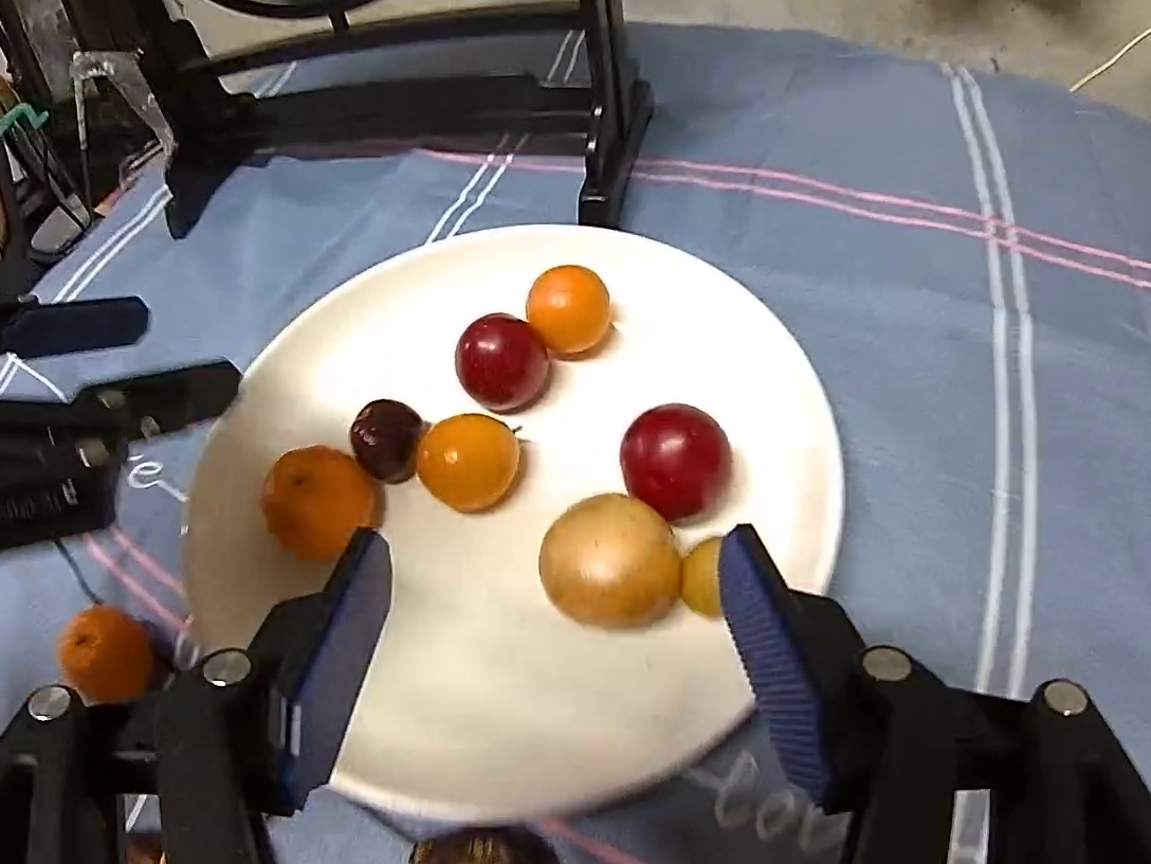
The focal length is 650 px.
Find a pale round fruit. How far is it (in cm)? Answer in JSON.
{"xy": [605, 558], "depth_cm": 19.6}
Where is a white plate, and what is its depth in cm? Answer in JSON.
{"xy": [493, 706], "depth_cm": 19.9}
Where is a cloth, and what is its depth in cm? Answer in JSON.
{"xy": [1028, 305], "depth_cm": 24.8}
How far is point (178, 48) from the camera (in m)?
0.394
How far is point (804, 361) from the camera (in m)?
0.234
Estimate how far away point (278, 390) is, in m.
0.284
